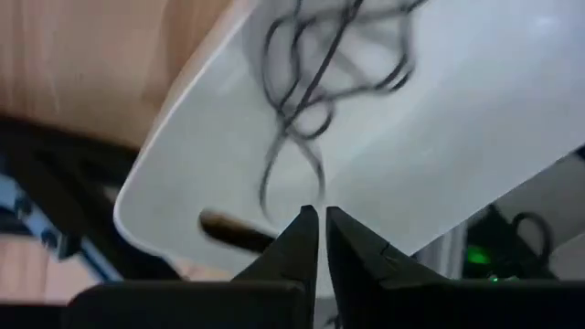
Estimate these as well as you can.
How far does the camera sit from the point at 159,81?
15.5 cm.
How far does the camera sit from the point at 270,153?
19.0 cm.
How far does the camera sit from the point at 120,264?
12.2 cm.
How far does the camera sit from the point at 425,233?
15.7 cm.
How far does the camera sit from the point at 144,83?
15.4 cm.
